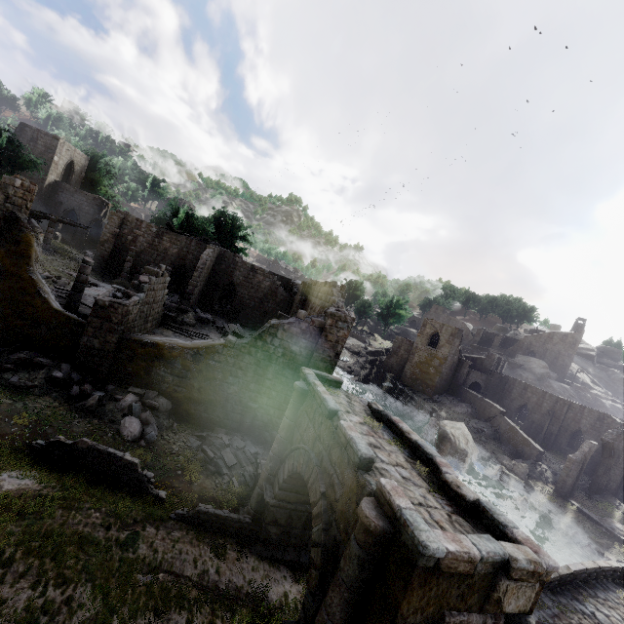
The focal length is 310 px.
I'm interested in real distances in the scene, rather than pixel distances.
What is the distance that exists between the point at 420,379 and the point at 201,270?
37259 mm

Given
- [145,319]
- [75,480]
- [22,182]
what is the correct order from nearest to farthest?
[75,480] < [22,182] < [145,319]

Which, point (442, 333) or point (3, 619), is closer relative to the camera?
point (3, 619)

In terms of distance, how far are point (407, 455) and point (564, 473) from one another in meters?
32.5

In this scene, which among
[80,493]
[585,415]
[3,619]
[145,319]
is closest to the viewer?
[3,619]

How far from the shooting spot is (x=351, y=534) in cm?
561

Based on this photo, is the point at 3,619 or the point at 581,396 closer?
the point at 3,619

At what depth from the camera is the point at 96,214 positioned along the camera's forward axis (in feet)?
121

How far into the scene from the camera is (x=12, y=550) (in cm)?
657

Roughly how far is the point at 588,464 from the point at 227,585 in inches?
1821

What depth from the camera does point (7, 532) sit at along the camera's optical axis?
6816 mm

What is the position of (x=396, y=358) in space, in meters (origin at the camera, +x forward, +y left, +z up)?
(55.06, -14.88, -8.17)

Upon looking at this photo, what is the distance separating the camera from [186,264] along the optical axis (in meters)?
32.6

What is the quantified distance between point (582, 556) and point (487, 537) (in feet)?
92.6

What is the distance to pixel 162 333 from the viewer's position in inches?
781

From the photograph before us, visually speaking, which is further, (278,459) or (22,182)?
(22,182)

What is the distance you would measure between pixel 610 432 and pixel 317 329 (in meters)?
33.8

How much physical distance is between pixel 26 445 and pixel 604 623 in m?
21.6

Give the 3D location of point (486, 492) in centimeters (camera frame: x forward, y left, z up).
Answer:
(2805, -1564, -1626)

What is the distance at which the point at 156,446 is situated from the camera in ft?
39.7

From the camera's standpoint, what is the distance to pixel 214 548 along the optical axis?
8.94 meters

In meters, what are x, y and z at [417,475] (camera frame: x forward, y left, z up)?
(6.80, -2.31, -3.56)

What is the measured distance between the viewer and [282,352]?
15.1m
